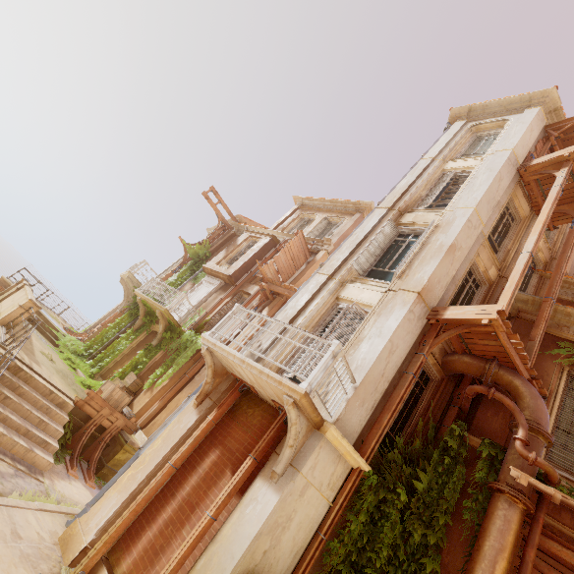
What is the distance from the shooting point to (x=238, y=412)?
7.26m

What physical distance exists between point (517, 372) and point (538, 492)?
2.47 meters

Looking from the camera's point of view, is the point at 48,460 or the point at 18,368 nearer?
the point at 48,460

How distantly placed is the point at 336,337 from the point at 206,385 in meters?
3.31

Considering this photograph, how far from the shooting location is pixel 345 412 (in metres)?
6.12

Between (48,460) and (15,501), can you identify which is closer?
(15,501)

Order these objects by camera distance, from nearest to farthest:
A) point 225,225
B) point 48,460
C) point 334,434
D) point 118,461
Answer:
point 334,434
point 48,460
point 118,461
point 225,225

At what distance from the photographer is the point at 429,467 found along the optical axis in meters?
6.60

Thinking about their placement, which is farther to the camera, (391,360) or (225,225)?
(225,225)

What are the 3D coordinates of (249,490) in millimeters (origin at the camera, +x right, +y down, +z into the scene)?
(-648, 3503, 5441)

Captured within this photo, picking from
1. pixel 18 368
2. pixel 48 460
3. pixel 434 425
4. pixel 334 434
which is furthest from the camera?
pixel 18 368

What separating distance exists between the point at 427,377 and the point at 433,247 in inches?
140

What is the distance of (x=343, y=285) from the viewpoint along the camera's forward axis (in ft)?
30.5

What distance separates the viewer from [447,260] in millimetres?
8366

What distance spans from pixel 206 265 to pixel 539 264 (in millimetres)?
16589

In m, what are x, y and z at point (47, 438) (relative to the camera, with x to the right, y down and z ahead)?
(-6.45, 4.09, 8.53)

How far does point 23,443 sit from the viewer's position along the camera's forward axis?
7.75 meters

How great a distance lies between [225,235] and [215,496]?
60.8 feet

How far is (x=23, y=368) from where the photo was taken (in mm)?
9066

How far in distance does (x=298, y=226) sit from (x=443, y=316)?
14.5 m

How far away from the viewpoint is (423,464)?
6605mm

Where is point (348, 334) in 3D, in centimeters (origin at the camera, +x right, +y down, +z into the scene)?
(161, 124, 821)

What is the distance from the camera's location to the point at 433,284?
26.1ft
